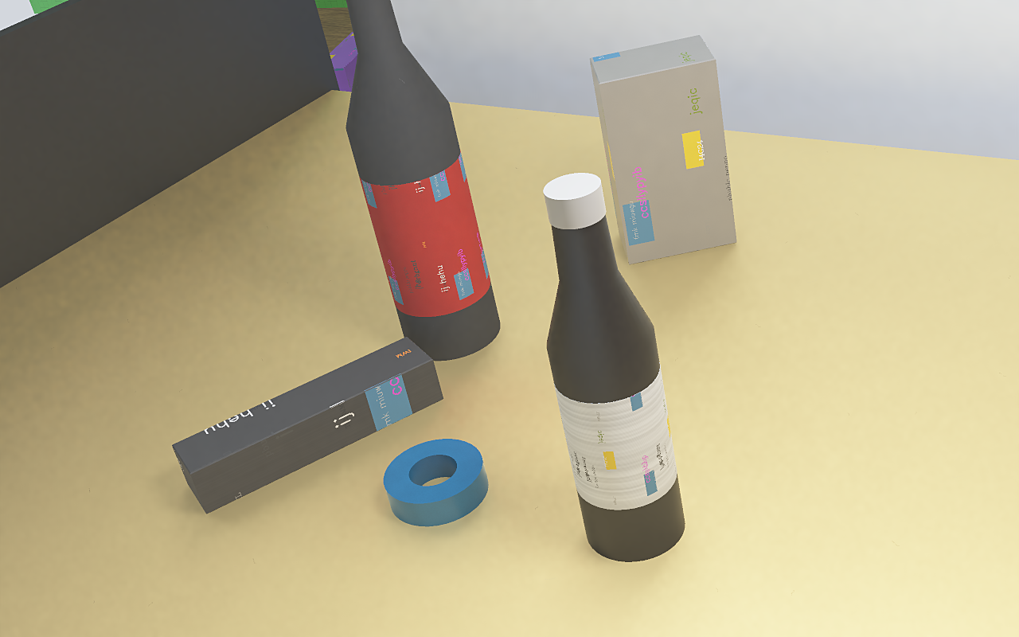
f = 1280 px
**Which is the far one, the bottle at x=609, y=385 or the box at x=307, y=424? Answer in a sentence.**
When the bottle at x=609, y=385 and the box at x=307, y=424 are compared by camera distance, the farther is the box.

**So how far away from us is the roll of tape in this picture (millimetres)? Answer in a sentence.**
In camera coordinates, the roll of tape has a depth of 805 mm.

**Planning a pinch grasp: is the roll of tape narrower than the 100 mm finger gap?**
Yes.

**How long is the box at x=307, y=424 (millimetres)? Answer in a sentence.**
The longest visible dimension of the box at x=307, y=424 is 188 mm.

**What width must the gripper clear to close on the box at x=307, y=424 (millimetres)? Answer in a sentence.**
Side to side, the width of the box at x=307, y=424 is about 53 mm.

